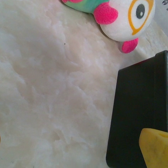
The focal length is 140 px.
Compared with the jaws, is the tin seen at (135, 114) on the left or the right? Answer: right
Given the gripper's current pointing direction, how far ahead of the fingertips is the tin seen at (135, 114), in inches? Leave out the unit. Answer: 3.5
